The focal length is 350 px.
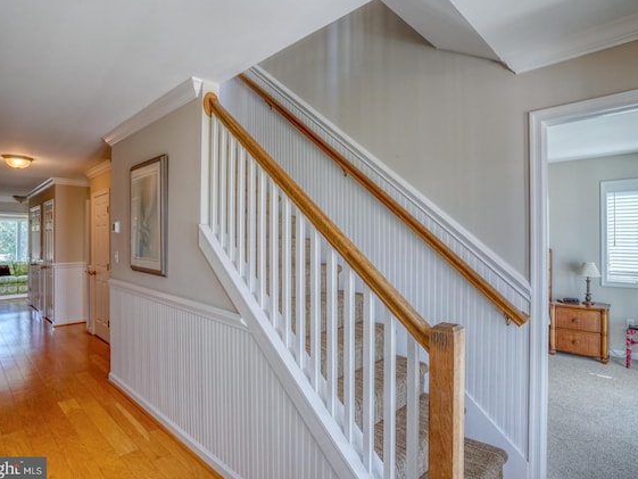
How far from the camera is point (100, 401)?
9.74ft

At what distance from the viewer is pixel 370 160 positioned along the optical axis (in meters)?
2.43

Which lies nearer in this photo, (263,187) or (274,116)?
(263,187)

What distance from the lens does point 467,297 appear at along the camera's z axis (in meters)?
1.96

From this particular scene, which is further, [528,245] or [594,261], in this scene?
[594,261]

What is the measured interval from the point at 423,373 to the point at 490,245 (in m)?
0.82

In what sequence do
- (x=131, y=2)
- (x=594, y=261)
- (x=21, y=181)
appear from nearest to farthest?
(x=131, y=2) → (x=594, y=261) → (x=21, y=181)

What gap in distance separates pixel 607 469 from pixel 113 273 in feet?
13.2

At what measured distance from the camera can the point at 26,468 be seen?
209 centimetres

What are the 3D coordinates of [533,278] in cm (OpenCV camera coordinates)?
(109, 20, 174)

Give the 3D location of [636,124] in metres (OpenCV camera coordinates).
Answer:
(2.90, -1.05, 3.10)

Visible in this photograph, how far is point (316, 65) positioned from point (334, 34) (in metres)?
0.27

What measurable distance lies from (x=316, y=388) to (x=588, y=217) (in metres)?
4.48

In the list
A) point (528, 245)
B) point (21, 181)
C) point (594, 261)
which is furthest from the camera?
point (21, 181)

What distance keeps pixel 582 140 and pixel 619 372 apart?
8.05 ft

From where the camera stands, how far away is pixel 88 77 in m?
2.17

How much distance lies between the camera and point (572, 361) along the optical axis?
12.7 ft

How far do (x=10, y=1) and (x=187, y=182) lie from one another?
108 cm

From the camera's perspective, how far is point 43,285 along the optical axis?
20.5ft

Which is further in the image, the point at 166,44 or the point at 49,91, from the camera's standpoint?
the point at 49,91

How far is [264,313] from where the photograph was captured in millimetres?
1734

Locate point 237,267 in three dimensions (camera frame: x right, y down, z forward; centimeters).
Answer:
(-44, 15, 192)

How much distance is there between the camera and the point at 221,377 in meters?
1.98
